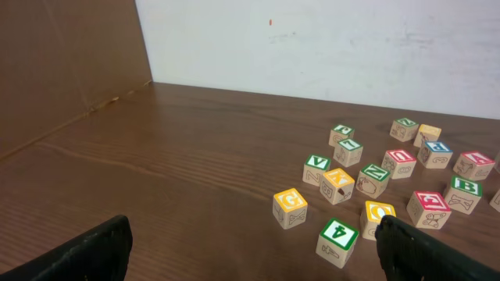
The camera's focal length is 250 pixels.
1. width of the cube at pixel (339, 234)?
about 0.035m
